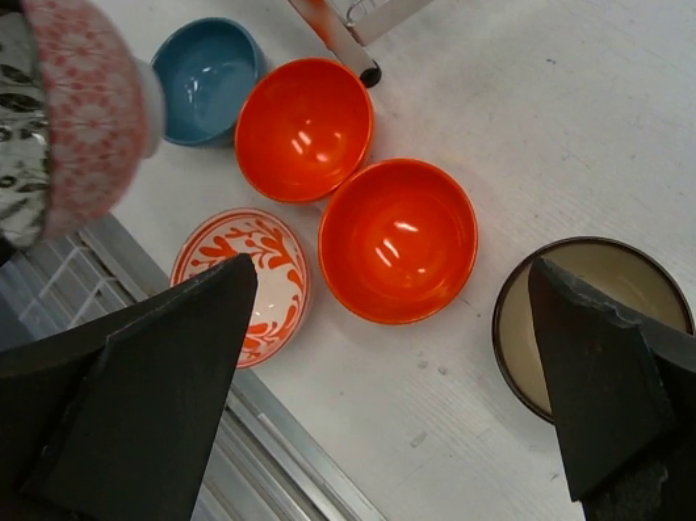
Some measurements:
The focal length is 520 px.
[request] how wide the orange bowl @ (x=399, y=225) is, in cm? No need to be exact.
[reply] roughly 11 cm
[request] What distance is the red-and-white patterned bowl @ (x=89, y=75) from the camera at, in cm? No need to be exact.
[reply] roughly 20 cm
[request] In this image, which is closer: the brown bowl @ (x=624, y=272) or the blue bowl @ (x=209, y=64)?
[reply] the brown bowl
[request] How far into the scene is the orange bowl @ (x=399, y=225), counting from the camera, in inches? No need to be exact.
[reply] roughly 15 in
